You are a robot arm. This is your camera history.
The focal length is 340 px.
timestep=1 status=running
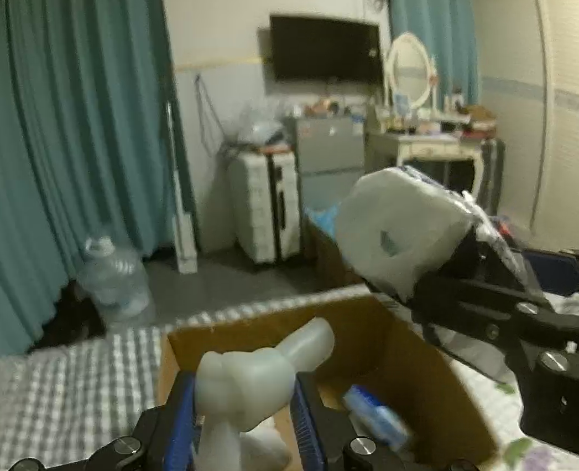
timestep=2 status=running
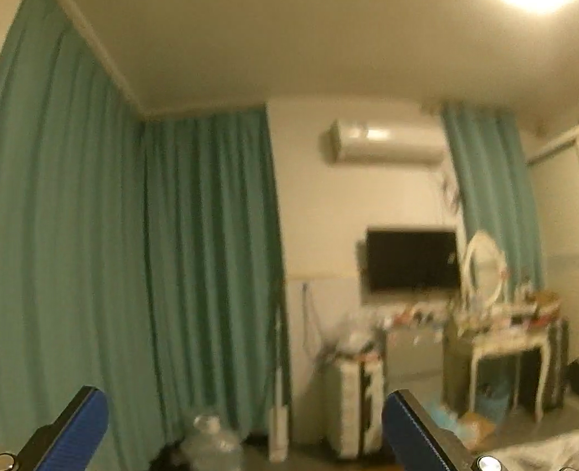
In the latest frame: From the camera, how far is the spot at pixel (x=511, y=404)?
6.7 feet or so.
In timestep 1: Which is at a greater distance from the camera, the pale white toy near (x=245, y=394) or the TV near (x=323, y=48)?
The TV is the farther one.
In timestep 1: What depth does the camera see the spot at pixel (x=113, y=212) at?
6.1 feet.
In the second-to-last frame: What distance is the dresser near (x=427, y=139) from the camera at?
About 6.2 feet.
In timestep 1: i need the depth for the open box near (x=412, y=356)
I'd say 0.9 feet.
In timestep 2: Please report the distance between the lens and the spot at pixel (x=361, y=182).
Roughly 7.9 feet from the viewpoint.
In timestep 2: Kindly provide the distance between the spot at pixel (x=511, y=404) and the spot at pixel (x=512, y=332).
Just about 2.4 feet.
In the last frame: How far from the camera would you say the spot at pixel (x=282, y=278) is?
It's roughly 7.4 feet from the lens.
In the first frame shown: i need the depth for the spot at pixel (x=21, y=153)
Depth: 4.5 feet.
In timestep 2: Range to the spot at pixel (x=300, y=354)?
The camera is 7.0 feet from the spot at pixel (x=300, y=354).
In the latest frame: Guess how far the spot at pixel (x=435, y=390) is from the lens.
I'd say 5.8 feet.
